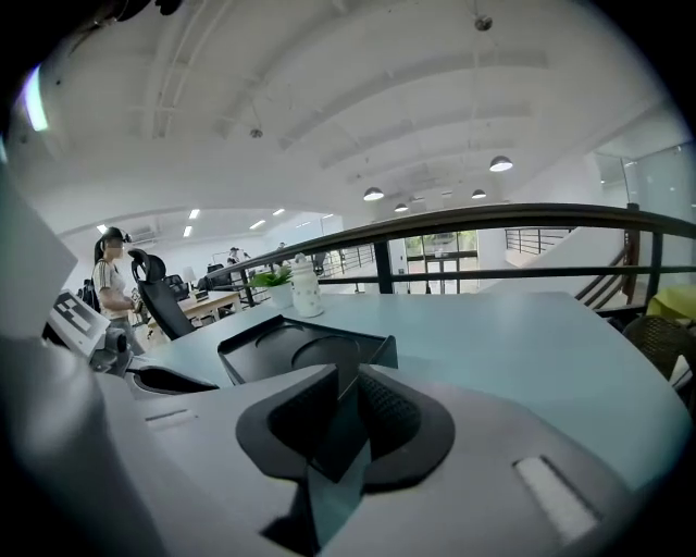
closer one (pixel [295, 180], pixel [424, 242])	pixel [295, 180]
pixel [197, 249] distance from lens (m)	4.92
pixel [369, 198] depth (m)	4.00
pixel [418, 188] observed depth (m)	5.60
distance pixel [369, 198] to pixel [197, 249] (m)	6.36
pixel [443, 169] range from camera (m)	4.53
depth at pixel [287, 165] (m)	3.53
